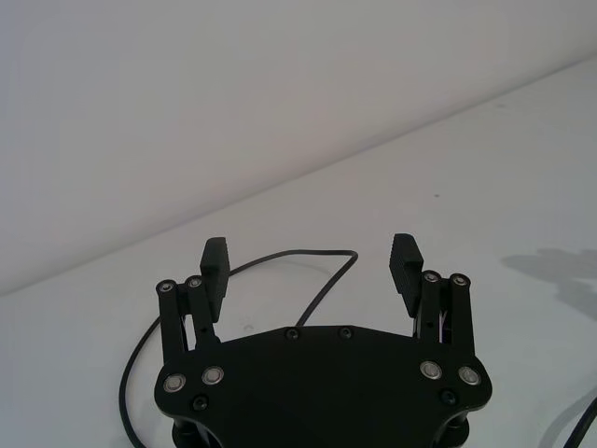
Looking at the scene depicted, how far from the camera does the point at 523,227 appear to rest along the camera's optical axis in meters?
0.350

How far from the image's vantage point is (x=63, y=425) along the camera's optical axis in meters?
0.295

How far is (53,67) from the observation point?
1.232 ft

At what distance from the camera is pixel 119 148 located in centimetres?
44.2

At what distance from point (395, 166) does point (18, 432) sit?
491 millimetres

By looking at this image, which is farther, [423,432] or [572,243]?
[572,243]

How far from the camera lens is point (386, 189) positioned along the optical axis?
465 mm

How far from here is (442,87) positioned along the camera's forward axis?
22.53 inches

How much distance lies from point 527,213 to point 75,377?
1.512 ft

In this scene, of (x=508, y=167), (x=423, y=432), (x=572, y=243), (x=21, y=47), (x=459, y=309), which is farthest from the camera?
(x=508, y=167)

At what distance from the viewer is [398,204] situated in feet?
1.418

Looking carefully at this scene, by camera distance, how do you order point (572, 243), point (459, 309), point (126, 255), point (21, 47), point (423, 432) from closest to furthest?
1. point (423, 432)
2. point (459, 309)
3. point (572, 243)
4. point (21, 47)
5. point (126, 255)

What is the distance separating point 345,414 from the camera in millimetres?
91

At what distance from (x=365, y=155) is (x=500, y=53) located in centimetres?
27.8

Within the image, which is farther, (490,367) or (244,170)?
(244,170)

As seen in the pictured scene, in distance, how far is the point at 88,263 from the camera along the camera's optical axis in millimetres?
496

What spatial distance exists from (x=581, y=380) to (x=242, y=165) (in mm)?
426

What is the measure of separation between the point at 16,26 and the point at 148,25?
0.119 meters

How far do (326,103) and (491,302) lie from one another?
342 millimetres

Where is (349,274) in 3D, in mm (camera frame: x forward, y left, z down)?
(357, -49, 45)

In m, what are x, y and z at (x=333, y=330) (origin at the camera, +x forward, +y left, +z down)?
(0.112, -0.011, 0.031)

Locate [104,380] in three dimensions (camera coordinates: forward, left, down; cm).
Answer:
(32.3, 17.2, 13.5)

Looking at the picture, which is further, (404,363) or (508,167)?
(508,167)
